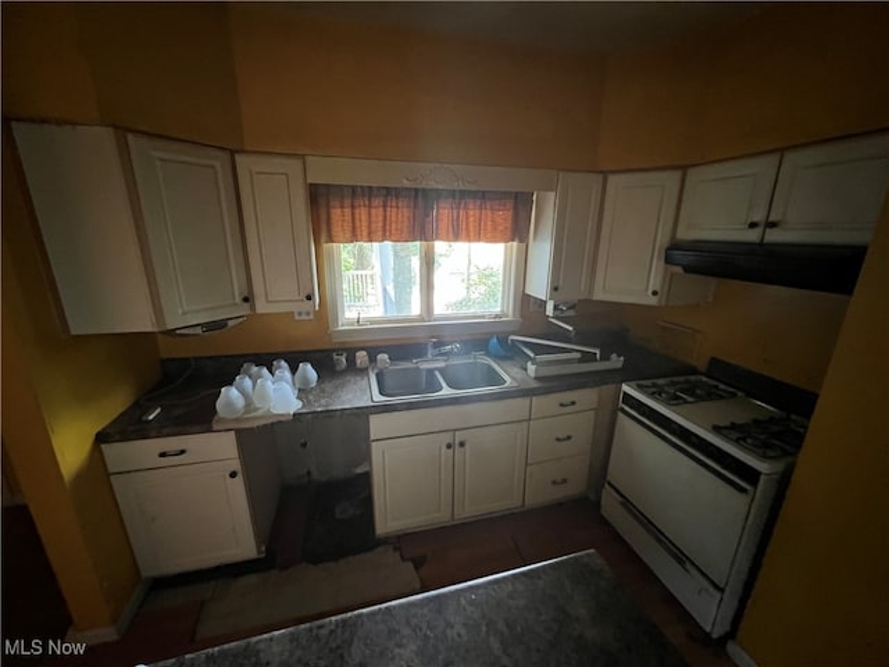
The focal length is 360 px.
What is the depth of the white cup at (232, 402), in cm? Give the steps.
Edges: (230, 385), (230, 419)
True span ≈ 14.9 cm
Apparent span = 419 - 385 = 34 px
Depth = focal length * true span / apparent span = 360 * 14.9 / 34 = 157.8 cm
